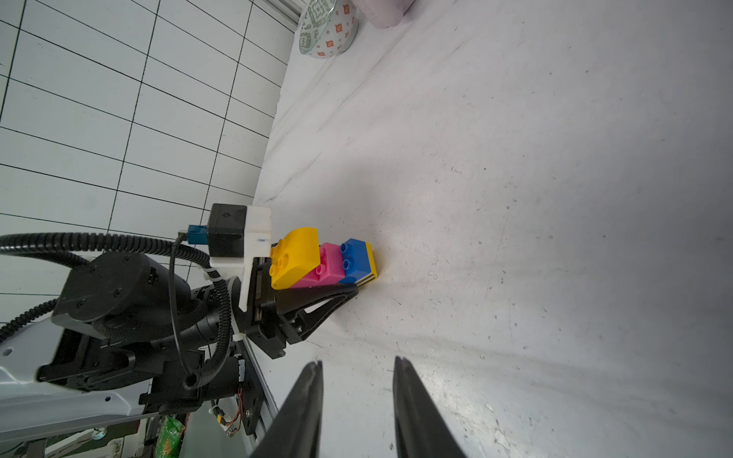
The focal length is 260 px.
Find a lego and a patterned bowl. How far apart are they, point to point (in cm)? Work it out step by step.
Lego: at (296, 253), depth ≈ 22.2 cm
Patterned bowl: at (329, 26), depth ≈ 35.3 cm
Difference in the image plane ≈ 28.1 cm
Depth difference = 35.3 − 22.2 = 13.1 cm
Total distance = √(difference in the image plane² + depth difference²) = √(28.1² + 13.1²) = 31.0 cm
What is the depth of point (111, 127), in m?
0.540
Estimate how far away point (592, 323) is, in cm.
13.5
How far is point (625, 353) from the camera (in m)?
0.124
